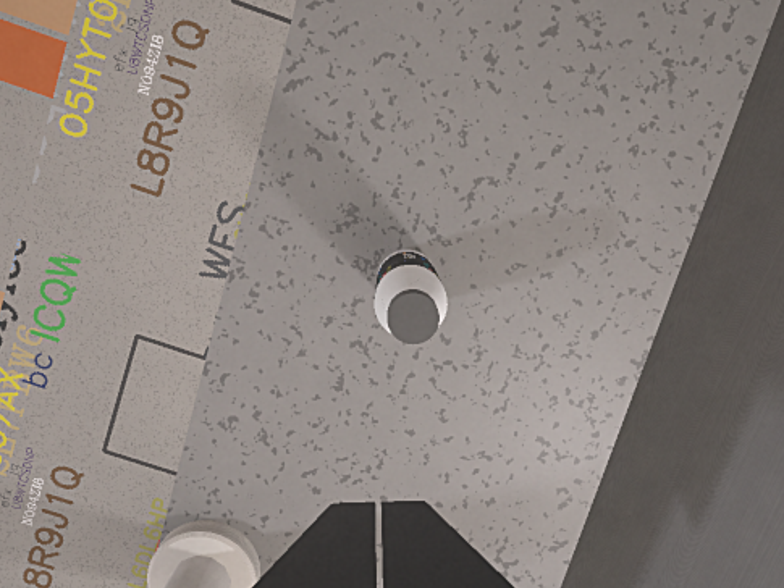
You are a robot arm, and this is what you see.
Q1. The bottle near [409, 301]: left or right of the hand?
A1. right

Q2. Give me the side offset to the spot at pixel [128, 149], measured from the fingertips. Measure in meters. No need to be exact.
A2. left 0.18 m

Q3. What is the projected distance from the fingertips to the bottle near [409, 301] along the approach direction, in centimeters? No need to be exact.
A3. 26 cm

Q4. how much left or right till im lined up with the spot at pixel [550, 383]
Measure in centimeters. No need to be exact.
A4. right 14 cm

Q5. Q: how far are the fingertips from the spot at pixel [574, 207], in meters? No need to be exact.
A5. 0.42 m

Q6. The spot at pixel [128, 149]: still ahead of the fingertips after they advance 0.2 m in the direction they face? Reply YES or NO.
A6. YES

